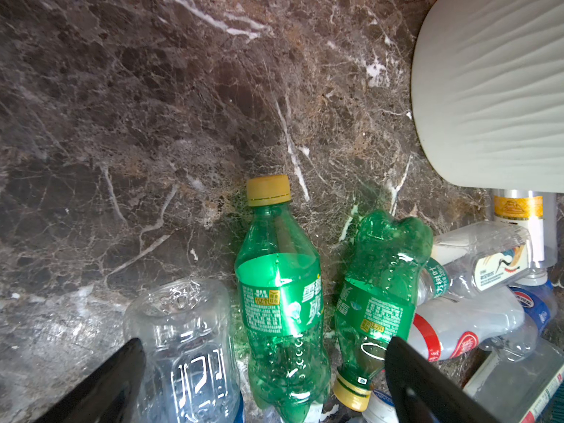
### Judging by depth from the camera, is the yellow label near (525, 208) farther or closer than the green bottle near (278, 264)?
farther

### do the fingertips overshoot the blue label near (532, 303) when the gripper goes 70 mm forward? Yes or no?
no

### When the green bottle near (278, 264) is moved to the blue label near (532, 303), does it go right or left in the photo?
right

